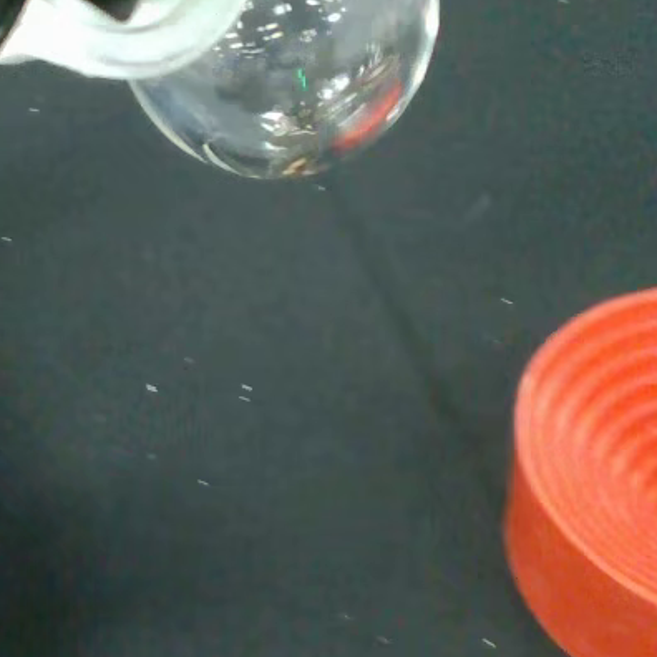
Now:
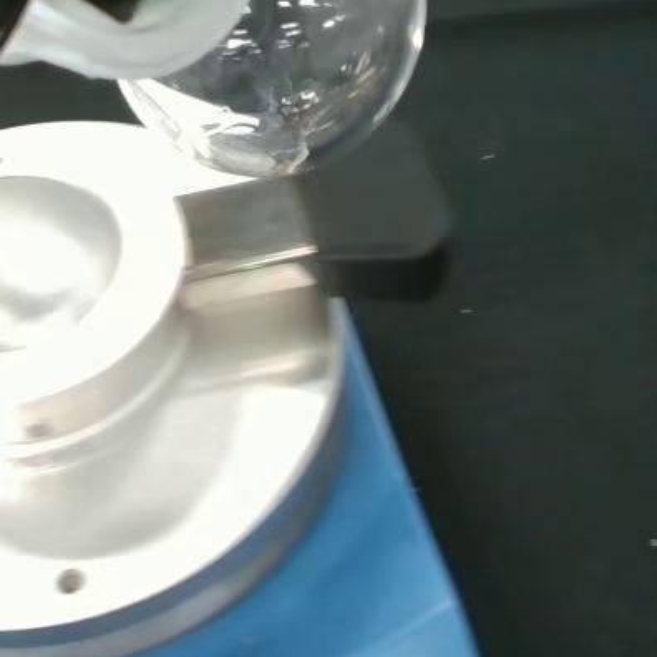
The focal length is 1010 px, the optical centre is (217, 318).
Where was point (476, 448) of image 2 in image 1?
[18, 350]
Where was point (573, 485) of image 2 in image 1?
[99, 362]
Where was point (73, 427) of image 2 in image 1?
out of view
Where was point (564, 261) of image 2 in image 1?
[105, 185]
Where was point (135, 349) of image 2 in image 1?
out of view
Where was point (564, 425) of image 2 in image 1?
[95, 316]
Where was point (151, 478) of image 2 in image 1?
out of view
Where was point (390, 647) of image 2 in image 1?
out of view
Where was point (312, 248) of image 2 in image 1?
out of view
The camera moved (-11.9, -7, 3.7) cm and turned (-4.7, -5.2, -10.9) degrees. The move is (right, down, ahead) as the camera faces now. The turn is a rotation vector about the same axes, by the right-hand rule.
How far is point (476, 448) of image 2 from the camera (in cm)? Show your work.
Same point in image 1: (18, 350)
Lens distortion: small
With the camera's turn undone = (18, 350) rotated by (4.7, 5.2, 10.9) degrees = (116, 239)
Parallax in x = 116 − 476 = -360 px
Pixels from centre = 116 − 217 = -101 px
Depth = (focal length × move right − pixels from centre × move ahead) / parallax = (1010 × (-11.9) − (-101) × 3.7) / (-360) = (-12019 − (-373.7)) / (-360) = -11645.3 / (-360) = 32.3 cm
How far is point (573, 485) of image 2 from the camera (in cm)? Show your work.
Same point in image 1: (99, 362)
Lens distortion: small
With the camera's turn undone = (99, 362) rotated by (4.7, 5.2, 10.9) degrees = (192, 265)
Parallax in x = 192 − 573 = -381 px
Pixels from centre = 192 − 217 = -25 px
Depth = (focal length × move right − pixels from centre × move ahead) / parallax = (1010 × (-11.9) − (-25) × 3.7) / (-381) = (-12019 − (-92.5)) / (-381) = -11926.5 / (-381) = 31.3 cm
